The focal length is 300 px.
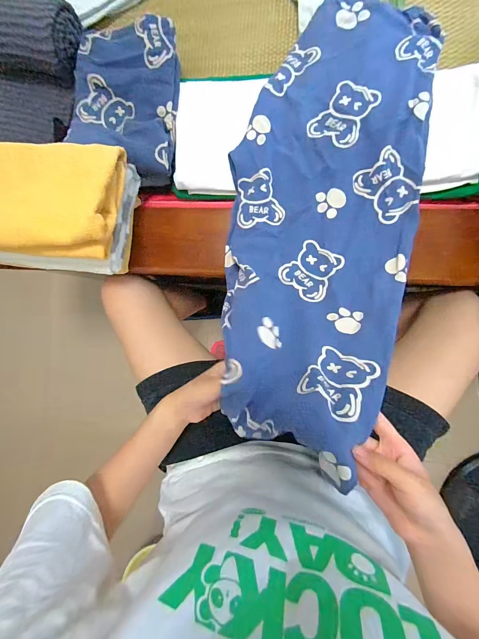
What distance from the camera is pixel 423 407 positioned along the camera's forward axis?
1.484 feet

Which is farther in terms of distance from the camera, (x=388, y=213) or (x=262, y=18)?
(x=262, y=18)

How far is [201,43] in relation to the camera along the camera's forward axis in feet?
1.747

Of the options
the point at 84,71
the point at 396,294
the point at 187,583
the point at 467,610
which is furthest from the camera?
the point at 84,71

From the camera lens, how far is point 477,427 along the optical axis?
967 mm

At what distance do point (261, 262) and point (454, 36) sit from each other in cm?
51.1

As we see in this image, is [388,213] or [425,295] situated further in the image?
[425,295]

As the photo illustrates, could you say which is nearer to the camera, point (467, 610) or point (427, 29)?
point (467, 610)

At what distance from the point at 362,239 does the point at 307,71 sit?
11.03 inches

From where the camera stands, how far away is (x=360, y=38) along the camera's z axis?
448 mm

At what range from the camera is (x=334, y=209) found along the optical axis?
474 mm

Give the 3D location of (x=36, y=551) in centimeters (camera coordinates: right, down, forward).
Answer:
(-16.9, 19.0, 25.7)

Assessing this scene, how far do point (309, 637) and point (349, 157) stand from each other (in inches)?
21.64

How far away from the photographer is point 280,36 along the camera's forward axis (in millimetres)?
527

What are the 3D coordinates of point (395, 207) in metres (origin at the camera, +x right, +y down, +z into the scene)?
(0.237, -0.173, 0.459)

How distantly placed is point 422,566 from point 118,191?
56.5 cm

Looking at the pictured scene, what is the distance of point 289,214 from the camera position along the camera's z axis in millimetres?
493

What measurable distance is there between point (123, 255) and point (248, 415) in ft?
1.081

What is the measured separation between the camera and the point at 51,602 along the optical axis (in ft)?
0.736

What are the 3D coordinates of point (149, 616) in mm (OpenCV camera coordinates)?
(-60, 196, 211)

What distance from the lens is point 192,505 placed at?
0.414 meters

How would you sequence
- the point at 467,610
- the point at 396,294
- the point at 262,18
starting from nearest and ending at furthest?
1. the point at 467,610
2. the point at 396,294
3. the point at 262,18

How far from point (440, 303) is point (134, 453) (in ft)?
1.707
